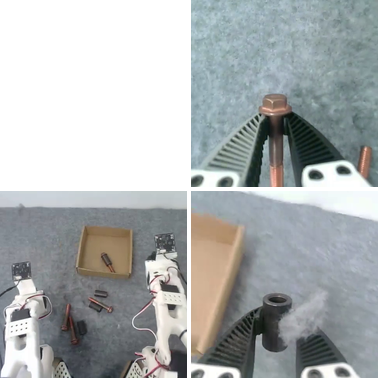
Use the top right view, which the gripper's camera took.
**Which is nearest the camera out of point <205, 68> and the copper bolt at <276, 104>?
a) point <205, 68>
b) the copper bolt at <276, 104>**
b)

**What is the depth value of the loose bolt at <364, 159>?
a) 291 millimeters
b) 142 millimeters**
b)

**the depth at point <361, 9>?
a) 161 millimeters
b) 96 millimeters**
a)

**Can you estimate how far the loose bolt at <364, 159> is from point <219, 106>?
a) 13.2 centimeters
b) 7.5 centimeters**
a)

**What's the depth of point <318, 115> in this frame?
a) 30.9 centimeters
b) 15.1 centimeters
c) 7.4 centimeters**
b)

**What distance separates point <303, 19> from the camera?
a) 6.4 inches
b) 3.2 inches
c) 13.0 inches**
a)

